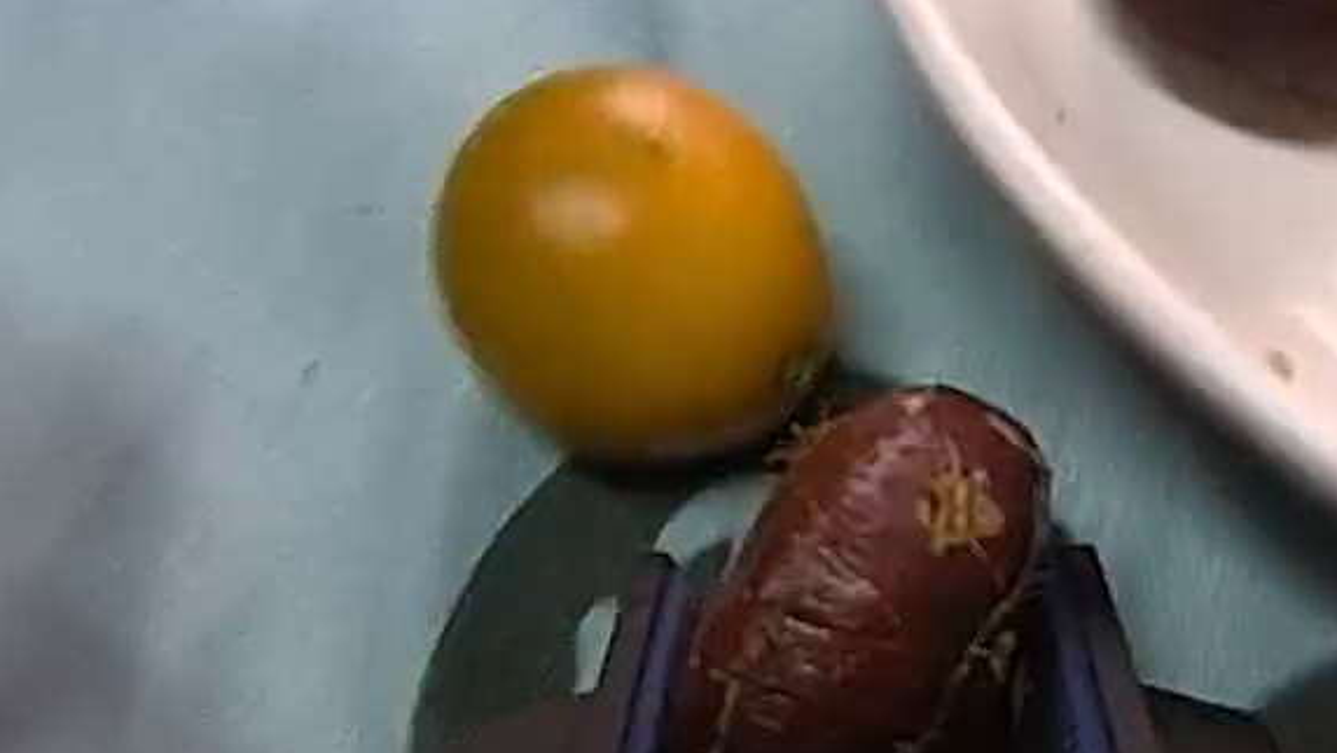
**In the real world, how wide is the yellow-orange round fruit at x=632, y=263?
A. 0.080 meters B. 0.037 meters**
B

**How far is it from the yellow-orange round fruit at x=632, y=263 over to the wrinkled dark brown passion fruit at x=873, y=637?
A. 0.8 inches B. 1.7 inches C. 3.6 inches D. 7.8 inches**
B

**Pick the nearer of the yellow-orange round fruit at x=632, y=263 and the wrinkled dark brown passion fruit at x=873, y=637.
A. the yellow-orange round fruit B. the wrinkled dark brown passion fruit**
B

